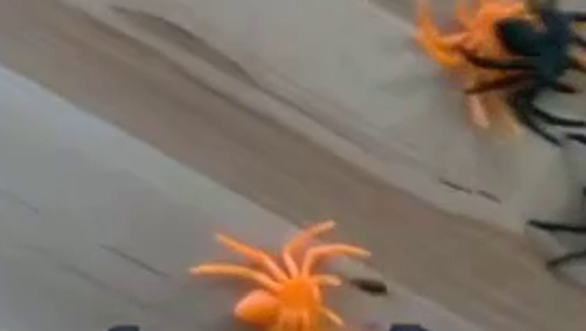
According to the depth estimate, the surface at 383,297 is 13.4 centimetres from the camera.
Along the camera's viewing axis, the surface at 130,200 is 13.0 centimetres out.
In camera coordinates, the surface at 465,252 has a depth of 13.7 centimetres.
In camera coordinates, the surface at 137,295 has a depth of 12.8 centimetres.
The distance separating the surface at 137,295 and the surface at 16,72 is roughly 4.8 centimetres.
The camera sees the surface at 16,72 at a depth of 12.9 centimetres.
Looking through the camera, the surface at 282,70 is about 13.5 centimetres away.
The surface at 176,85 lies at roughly 13.3 centimetres from the camera.
